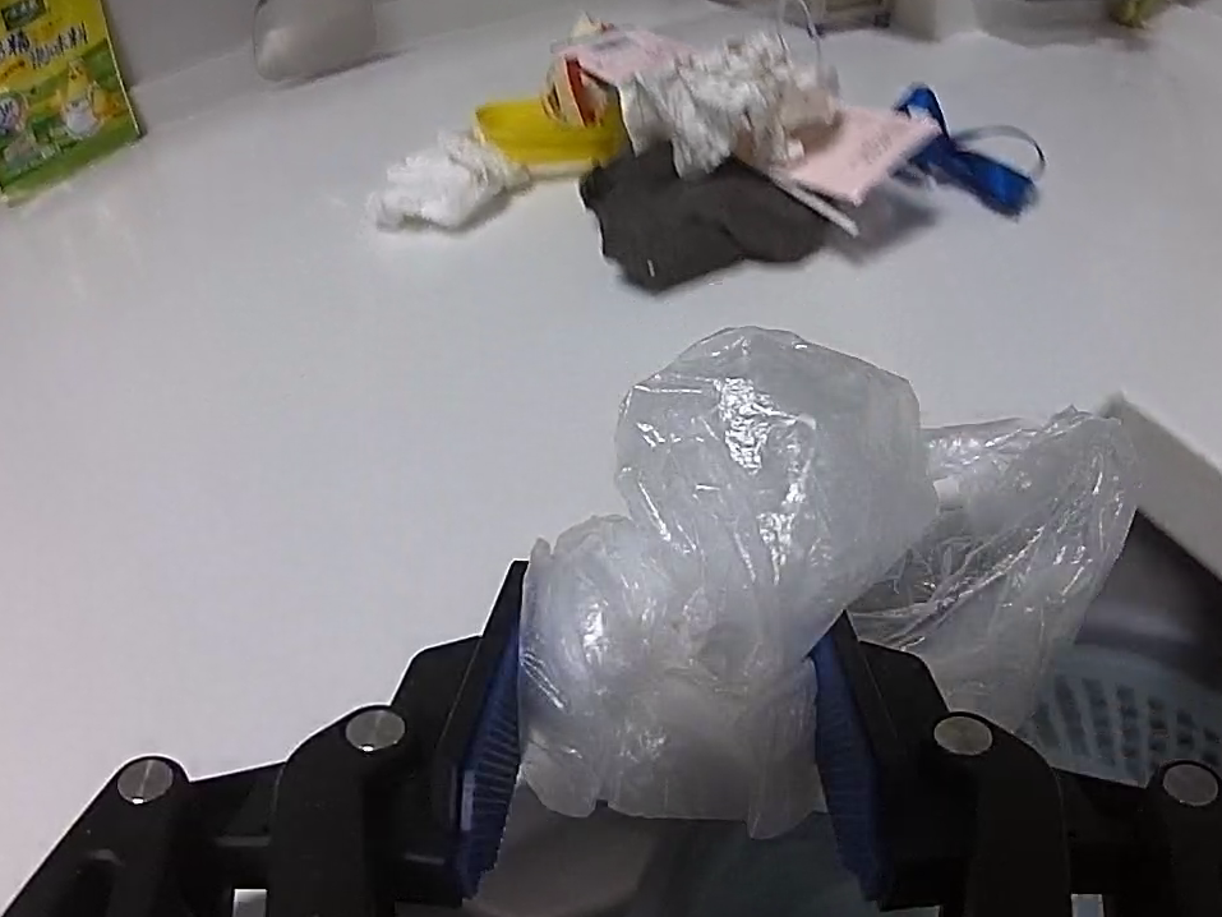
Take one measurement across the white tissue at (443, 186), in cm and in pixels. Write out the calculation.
Actual span ~ 6.1 cm
Edge pixels: (381, 226), (498, 152)
Span in the image = sqrt((498 - 381)**2 + (226 - 152)**2) = 138 px
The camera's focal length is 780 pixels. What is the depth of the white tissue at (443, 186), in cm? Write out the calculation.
Depth = focal length * actual span / span in the image = 780 * 6.1 / 138 = 34.5 cm
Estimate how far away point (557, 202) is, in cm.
33.7
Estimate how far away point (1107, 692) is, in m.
0.25
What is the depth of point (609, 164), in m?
0.32
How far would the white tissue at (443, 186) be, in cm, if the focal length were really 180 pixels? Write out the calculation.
Depth = focal length * actual span / span in the image = 180 * 6.1 / 138 = 8.0 cm
